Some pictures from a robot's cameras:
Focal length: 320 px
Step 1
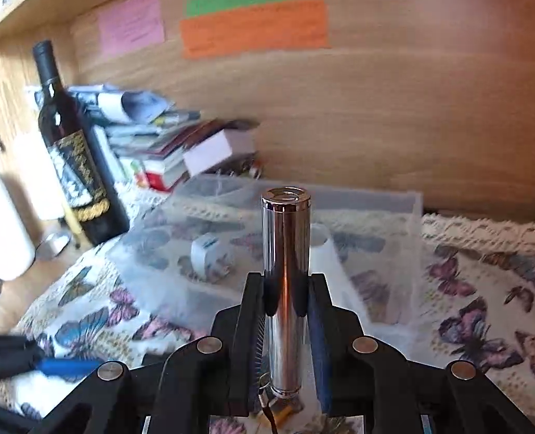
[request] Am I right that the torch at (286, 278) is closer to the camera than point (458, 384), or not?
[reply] No.
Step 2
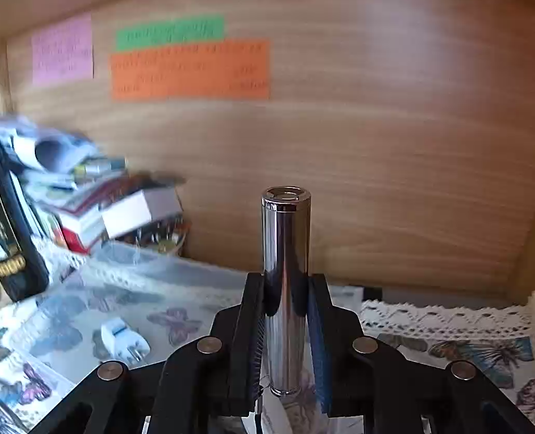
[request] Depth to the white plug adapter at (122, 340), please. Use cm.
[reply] 24.5
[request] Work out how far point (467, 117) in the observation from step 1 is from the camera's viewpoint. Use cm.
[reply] 31.3
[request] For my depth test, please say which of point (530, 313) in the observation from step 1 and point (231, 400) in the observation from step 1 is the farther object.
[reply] point (530, 313) in the observation from step 1
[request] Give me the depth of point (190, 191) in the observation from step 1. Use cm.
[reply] 36.6
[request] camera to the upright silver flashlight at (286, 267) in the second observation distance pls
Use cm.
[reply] 10.5
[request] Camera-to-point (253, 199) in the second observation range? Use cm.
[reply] 37.0
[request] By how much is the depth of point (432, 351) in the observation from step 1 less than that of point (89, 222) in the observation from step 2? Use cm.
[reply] 12.0
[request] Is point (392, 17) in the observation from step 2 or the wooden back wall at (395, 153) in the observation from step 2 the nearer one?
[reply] point (392, 17) in the observation from step 2
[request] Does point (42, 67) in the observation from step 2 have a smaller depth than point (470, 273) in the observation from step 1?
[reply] No.
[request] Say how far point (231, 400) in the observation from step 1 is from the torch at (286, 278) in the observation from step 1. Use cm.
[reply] 4.9
